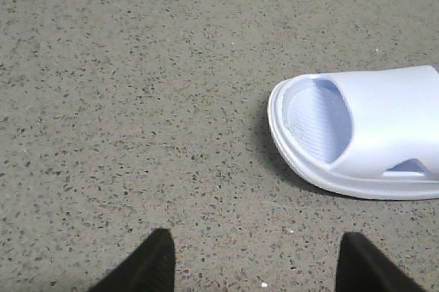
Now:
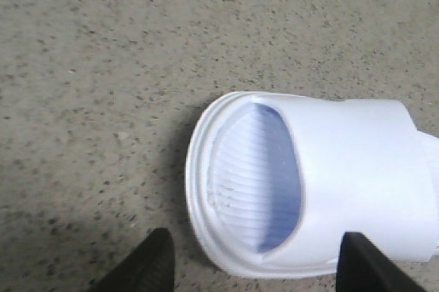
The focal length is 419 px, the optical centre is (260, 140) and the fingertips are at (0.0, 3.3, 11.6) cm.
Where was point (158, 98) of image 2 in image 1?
[246, 87]
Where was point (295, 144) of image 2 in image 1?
[344, 97]
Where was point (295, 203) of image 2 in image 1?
[349, 133]
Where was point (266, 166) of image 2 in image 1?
[327, 118]
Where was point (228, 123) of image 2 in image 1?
[294, 89]
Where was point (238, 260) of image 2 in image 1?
[313, 167]
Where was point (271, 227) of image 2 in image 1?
[335, 149]
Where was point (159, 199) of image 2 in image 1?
[255, 145]
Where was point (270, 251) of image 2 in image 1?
[334, 161]
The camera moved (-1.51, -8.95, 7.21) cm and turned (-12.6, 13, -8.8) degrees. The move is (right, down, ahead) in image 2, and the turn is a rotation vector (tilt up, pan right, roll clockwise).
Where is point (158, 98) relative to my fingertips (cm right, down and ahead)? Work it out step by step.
In image 1: (246, 87)
Lens distortion: small
With the camera's turn undone = (246, 87) rotated by (12.6, -13, 8.8) degrees = (162, -24)
Shift in y = -24 - 98 = -122 px
Pixels from centre = -24 - 140 = -164 px
Depth = (focal length * move down - pixels from centre * move ahead) / shift = (419 * (-8.95) - (-164) * 7.21) / (-122) = (-3750.05 - (-1182.44)) / (-122) = -2567.61 / (-122) = 21.0 cm
Right of the camera = (x - centre x) * depth / focal length = (158 - 260) * 21.0 / 419 = -5.1 cm
Down from the camera = (y - centre y) * depth / focal length = (98 - 140) * 21.0 / 419 = -2.1 cm
From the fingertips = (right, down, depth) - fingertips = (-5.1, -2.1, 21.0) - (0.0, 3.3, 11.6) = (-5.1, -5.4, 9.4) cm
Would the fingertips close on that exact spot? no
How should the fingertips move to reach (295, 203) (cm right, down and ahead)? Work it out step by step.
In image 1: (349, 133)
Lens distortion: small
With the camera's turn undone = (349, 133) rotated by (12.6, -13, 8.8) degrees = (261, 47)
Shift in y = 47 - 203 = -156 px
Pixels from centre = 47 - 140 = -93 px
Depth = (focal length * move down - pixels from centre * move ahead) / shift = (419 * (-8.95) - (-93) * 7.21) / (-156) = (-3750.05 - (-670.53)) / (-156) = -3079.52 / (-156) = 19.7 cm
Right of the camera = (x - centre x) * depth / focal length = (295 - 260) * 19.7 / 419 = 1.6 cm
Down from the camera = (y - centre y) * depth / focal length = (203 - 140) * 19.7 / 419 = 3.0 cm
From the fingertips = (right, down, depth) - fingertips = (1.6, 3.0, 19.7) - (0.0, 3.3, 11.6) = (1.6, -0.3, 8.1) cm
Would the fingertips close on that exact spot? no
